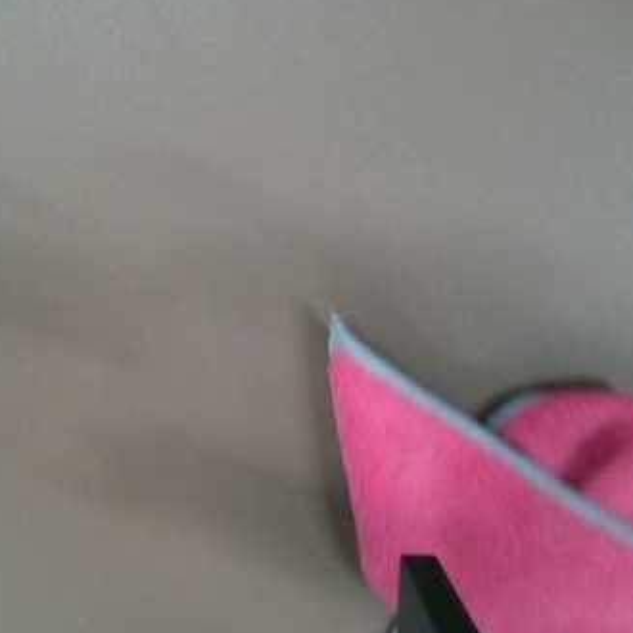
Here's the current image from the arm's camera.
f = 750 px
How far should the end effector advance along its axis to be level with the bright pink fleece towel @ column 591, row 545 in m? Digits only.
0.08
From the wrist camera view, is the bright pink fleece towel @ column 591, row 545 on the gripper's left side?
No
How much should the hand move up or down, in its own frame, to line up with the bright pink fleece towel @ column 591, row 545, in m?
0.04 down
